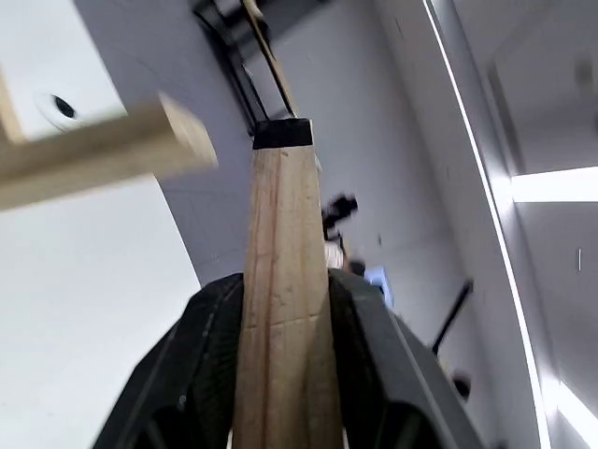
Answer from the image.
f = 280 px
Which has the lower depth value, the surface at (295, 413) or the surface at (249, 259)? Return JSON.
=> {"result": "surface at (295, 413)"}
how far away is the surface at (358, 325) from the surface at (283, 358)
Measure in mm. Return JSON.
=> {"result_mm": 23}
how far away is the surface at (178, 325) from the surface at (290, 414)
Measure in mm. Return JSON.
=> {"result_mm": 34}
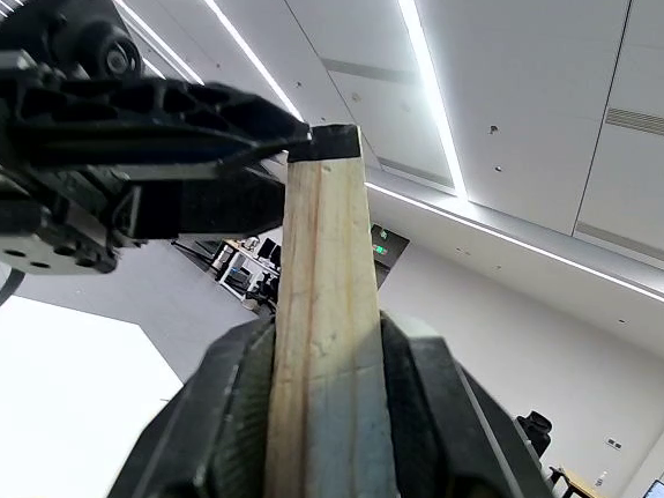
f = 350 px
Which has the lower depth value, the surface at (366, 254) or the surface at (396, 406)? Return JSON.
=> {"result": "surface at (396, 406)"}
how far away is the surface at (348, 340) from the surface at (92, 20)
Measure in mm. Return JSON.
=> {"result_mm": 179}
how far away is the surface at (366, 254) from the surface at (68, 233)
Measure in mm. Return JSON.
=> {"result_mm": 107}
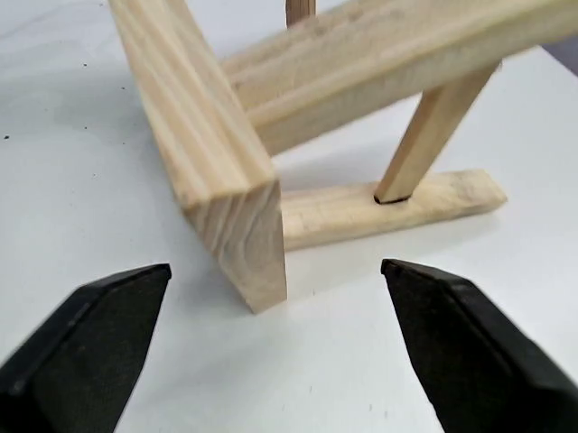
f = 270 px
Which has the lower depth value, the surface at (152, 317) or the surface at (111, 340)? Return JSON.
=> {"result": "surface at (111, 340)"}
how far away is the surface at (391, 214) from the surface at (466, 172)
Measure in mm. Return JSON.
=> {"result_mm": 75}
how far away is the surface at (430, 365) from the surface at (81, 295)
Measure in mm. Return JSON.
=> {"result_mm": 89}
